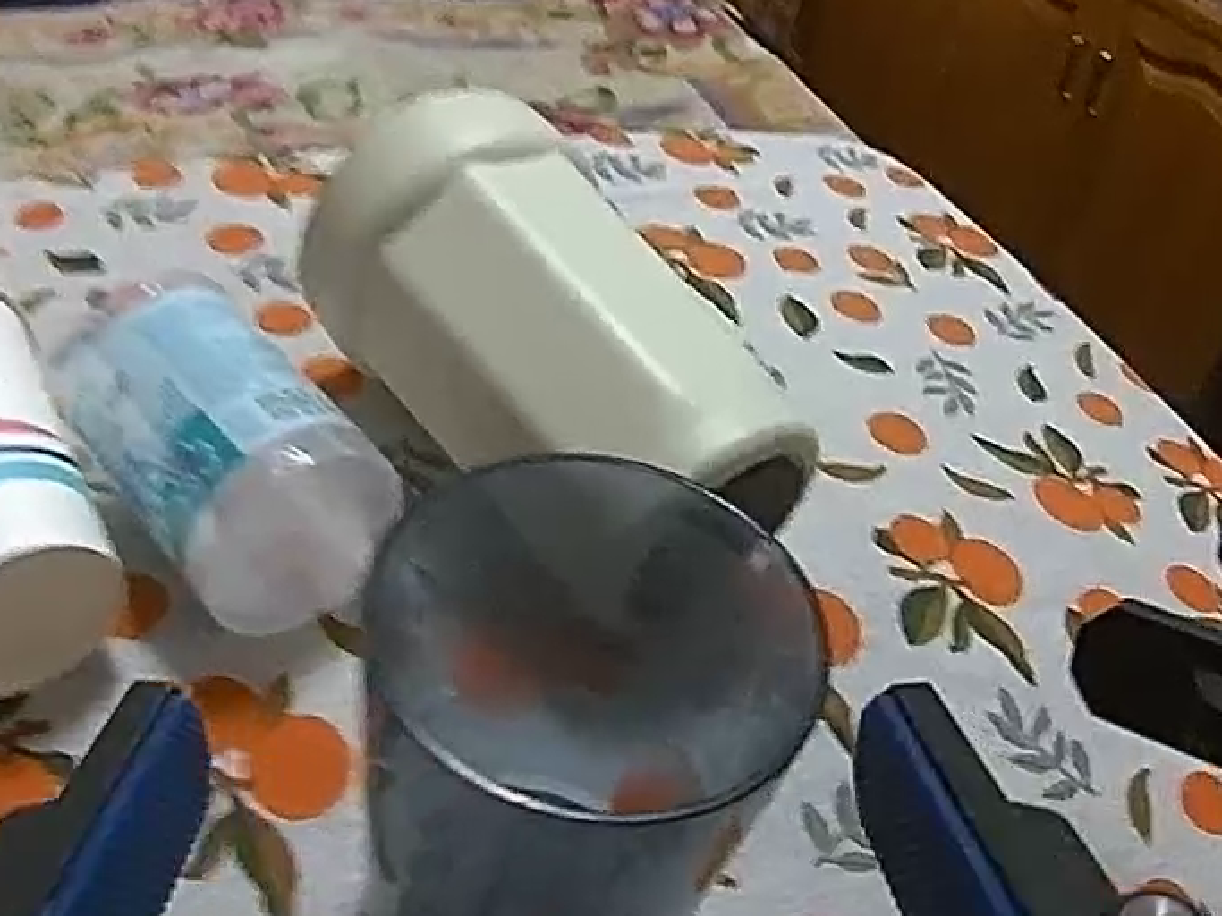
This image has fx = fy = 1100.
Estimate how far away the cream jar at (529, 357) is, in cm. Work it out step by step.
True span ≈ 7.5 cm
Edges: (433, 445), (651, 246)
Apparent span = sqrt((651 - 433)^2 + (445 - 246)^2) = 295 px
Distance = focal length * true span / apparent span = 1100 * 7.5 / 295 = 28.0 cm
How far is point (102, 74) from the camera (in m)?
1.14
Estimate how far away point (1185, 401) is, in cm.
135.8
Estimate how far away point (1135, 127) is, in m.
1.36
